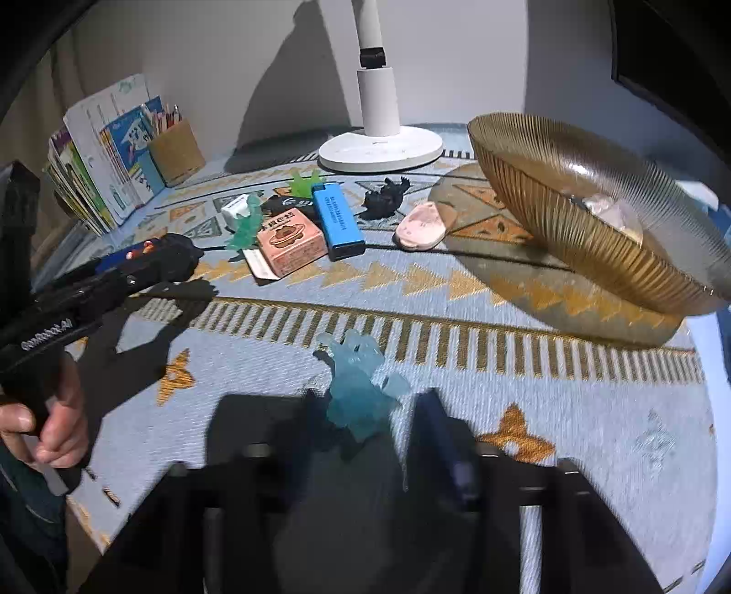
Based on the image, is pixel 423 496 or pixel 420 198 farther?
pixel 420 198

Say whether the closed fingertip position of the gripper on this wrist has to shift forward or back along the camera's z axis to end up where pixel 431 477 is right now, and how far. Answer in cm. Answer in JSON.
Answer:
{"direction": "back", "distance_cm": 2.4}

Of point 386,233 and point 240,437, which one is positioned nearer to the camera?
point 240,437

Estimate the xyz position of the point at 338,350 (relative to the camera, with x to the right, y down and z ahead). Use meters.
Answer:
(-0.016, 0.014, 0.148)

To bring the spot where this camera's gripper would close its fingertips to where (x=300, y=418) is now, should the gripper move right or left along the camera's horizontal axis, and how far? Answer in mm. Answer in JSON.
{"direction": "left", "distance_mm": 34}

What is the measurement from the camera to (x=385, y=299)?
0.166 metres

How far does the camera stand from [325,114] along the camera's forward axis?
1.185ft

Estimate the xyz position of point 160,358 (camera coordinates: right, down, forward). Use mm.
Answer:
(-148, 25, 161)

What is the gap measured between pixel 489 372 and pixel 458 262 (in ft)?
0.263

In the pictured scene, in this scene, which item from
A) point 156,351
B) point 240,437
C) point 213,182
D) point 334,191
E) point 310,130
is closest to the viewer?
point 240,437

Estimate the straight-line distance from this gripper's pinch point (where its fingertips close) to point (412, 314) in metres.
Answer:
0.056

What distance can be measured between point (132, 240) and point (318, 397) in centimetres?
40.5

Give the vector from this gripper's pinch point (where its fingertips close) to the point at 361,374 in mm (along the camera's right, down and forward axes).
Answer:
(-4, -11, 8)

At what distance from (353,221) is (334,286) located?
5.2cm

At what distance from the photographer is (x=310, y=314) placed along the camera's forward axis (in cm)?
16.7

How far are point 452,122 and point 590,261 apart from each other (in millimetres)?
347

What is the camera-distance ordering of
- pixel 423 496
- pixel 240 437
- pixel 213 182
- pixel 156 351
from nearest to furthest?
pixel 423 496 < pixel 240 437 < pixel 156 351 < pixel 213 182

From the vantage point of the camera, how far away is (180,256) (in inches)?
5.07

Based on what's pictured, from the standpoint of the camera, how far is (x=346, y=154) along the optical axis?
0.929ft

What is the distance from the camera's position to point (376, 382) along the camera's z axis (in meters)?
0.135

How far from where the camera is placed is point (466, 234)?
195 mm

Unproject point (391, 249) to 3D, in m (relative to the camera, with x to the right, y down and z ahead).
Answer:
(0.016, -0.052, 0.193)

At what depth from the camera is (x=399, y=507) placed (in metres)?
0.099

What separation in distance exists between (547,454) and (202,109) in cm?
67.1

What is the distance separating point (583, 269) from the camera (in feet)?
0.403

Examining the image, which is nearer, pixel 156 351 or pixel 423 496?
pixel 423 496

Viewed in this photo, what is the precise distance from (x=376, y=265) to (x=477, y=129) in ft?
0.474
